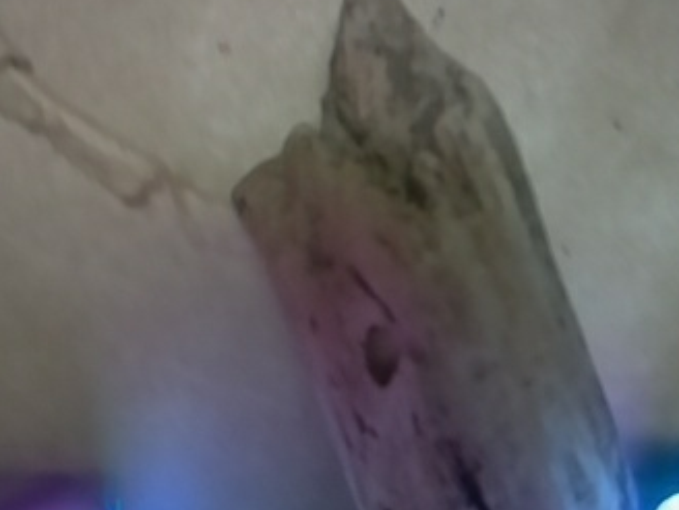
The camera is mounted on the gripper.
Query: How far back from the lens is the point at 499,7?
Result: 80 mm
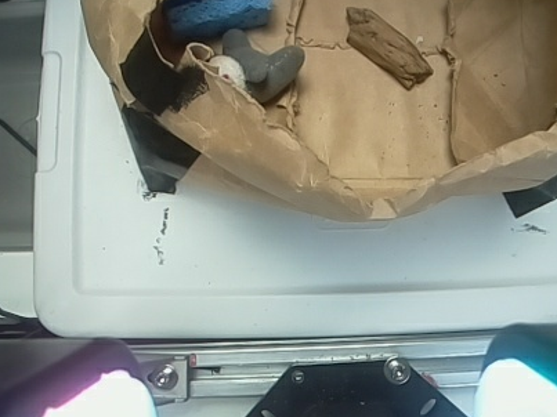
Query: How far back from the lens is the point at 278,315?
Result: 278 mm
